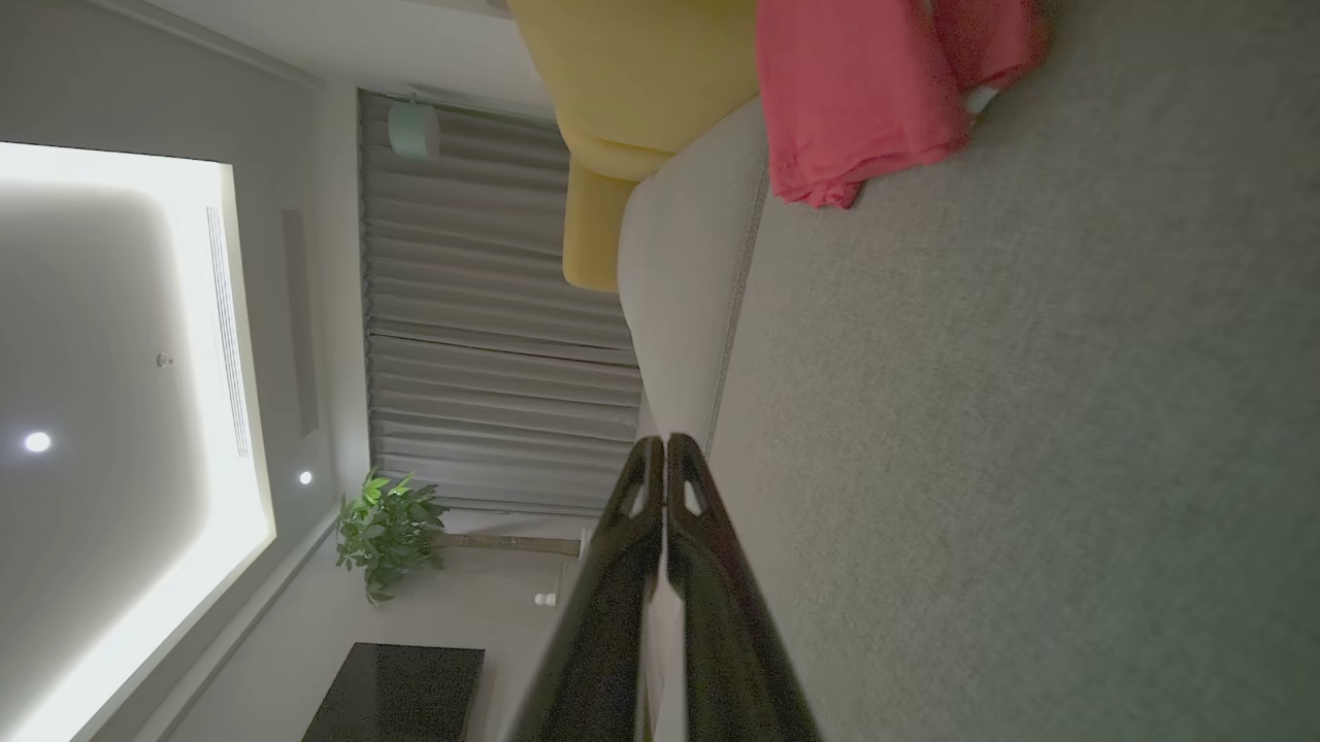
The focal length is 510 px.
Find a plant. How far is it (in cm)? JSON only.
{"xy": [387, 521], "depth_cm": 314.0}
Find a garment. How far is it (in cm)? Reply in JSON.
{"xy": [872, 65], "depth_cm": 16.7}
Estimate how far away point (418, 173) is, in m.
3.284
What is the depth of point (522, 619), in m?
3.148
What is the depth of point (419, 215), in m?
3.370
